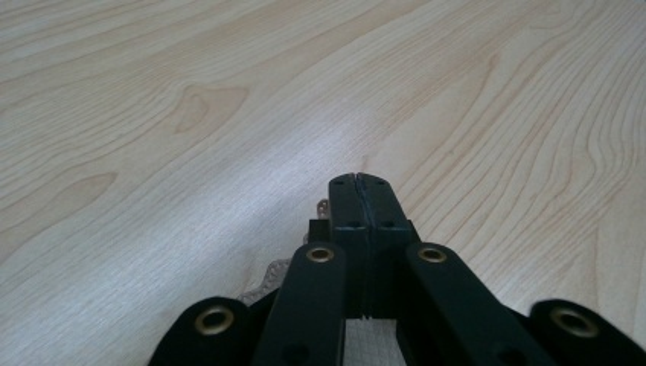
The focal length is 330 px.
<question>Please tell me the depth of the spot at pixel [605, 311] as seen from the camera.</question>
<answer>~13.6 centimeters</answer>
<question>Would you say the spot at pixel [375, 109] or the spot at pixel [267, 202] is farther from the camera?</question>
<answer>the spot at pixel [375, 109]</answer>
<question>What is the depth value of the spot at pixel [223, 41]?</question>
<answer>~16.6 centimeters</answer>
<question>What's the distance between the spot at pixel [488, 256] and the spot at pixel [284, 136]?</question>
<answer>~10.1 centimeters</answer>
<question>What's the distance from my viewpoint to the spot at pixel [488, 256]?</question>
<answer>~13.8 centimeters</answer>
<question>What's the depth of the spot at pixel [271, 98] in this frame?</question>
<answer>~15.6 centimeters</answer>
